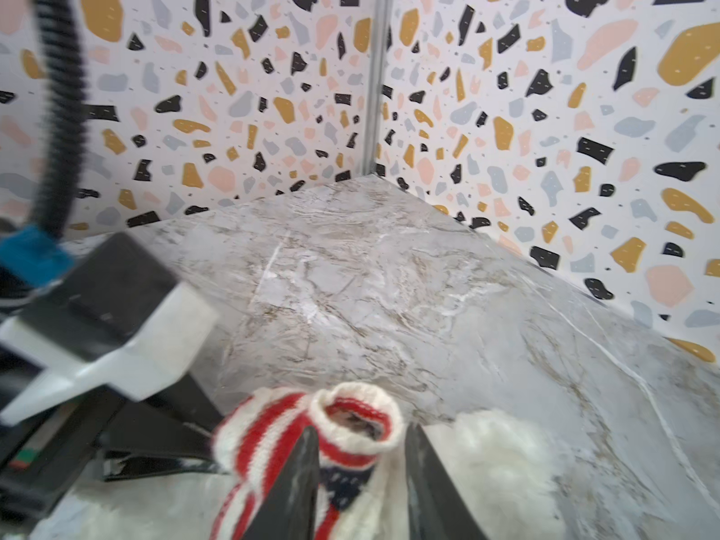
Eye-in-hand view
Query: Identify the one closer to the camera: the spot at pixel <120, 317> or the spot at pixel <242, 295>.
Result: The spot at pixel <120, 317>.
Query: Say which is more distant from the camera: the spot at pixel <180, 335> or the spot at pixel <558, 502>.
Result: The spot at pixel <558, 502>.
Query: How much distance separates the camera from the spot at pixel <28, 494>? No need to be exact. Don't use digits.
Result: Eleven centimetres.
